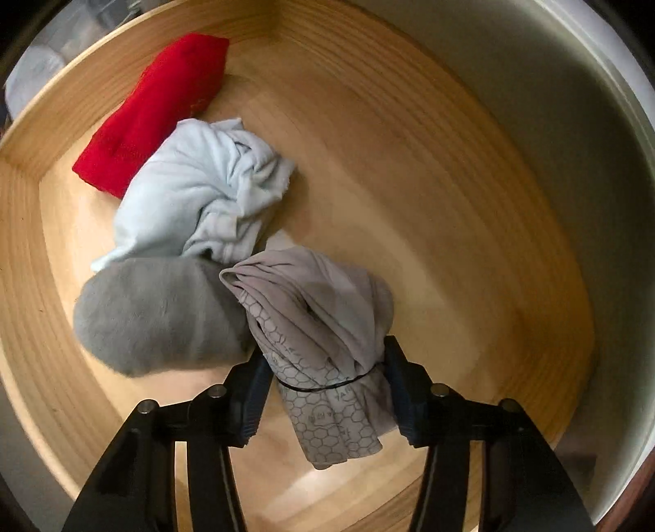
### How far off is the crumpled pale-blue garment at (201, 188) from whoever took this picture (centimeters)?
9.3 cm.

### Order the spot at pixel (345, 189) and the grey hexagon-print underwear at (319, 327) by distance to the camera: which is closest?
The grey hexagon-print underwear at (319, 327) is closer.

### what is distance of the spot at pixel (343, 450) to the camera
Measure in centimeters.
It's roughly 9.0 cm from the lens.

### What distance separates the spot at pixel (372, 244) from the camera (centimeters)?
I'd estimate 14.8 cm.

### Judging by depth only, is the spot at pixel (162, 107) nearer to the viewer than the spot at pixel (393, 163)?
Yes.

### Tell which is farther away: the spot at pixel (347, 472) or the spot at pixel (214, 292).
the spot at pixel (347, 472)

